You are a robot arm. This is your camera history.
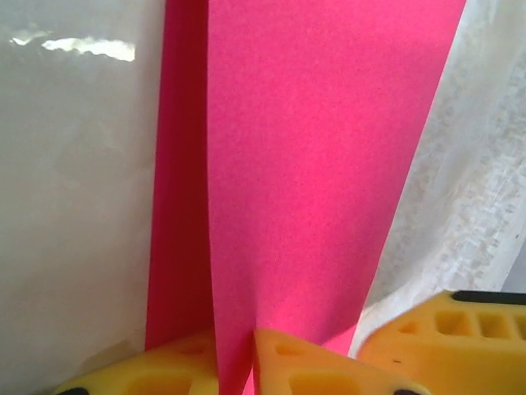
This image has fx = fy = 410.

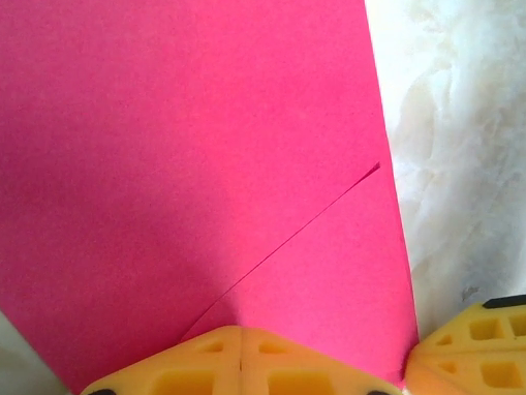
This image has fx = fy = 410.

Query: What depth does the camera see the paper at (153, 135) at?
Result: In this image, the depth of the paper at (153, 135) is roughly 7.2 centimetres.
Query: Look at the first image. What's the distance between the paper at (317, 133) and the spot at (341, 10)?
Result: In the real scene, the paper at (317, 133) and the spot at (341, 10) are separated by 2.5 centimetres, point to point.
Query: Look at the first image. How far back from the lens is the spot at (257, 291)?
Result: Seen from the camera, the spot at (257, 291) lies at a depth of 9.2 centimetres.
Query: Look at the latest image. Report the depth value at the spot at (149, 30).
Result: The camera's distance to the spot at (149, 30) comes out to 6.7 centimetres.
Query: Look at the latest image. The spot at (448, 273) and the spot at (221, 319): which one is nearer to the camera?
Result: Between the spot at (448, 273) and the spot at (221, 319), the one more in the foreground is the spot at (221, 319).
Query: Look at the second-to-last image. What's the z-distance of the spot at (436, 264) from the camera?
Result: The spot at (436, 264) lies at roughly 22.6 centimetres from the camera.
